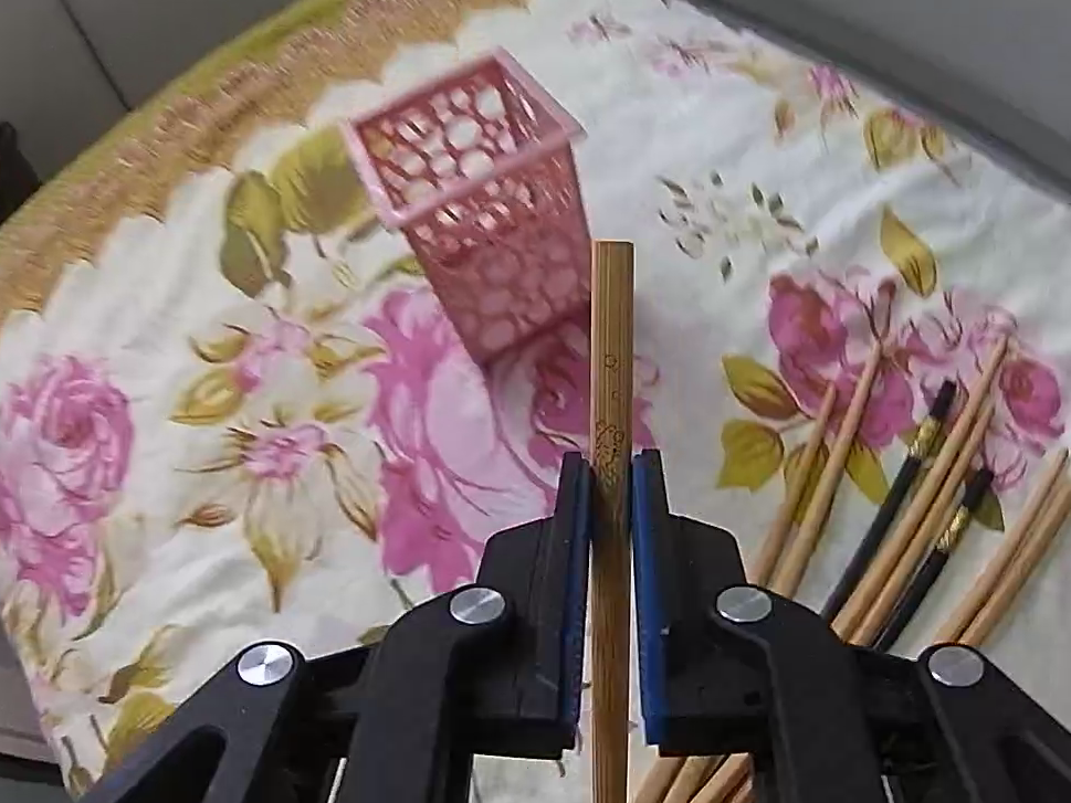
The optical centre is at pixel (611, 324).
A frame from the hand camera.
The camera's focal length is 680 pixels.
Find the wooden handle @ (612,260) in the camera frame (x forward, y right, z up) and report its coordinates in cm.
13.1, -0.1, 0.9

